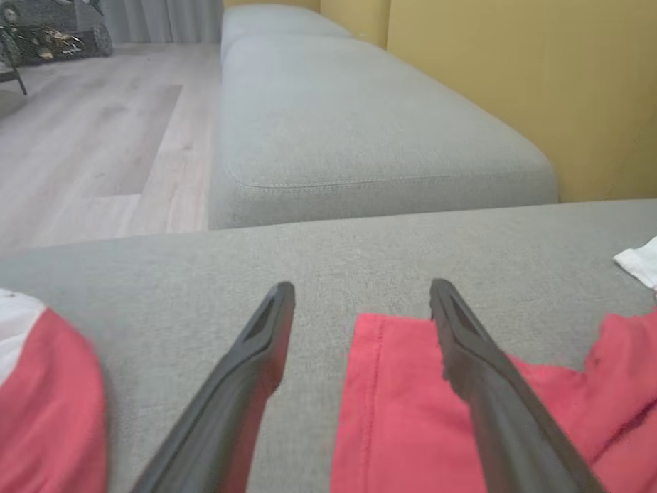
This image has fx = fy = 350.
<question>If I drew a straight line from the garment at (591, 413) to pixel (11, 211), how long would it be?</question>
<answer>132.4 cm</answer>
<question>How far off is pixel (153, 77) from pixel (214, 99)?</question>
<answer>60.4 cm</answer>
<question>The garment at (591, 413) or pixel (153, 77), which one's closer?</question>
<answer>the garment at (591, 413)</answer>
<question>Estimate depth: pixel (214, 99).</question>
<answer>184.0 cm</answer>
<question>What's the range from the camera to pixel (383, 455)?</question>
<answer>15.2 cm</answer>
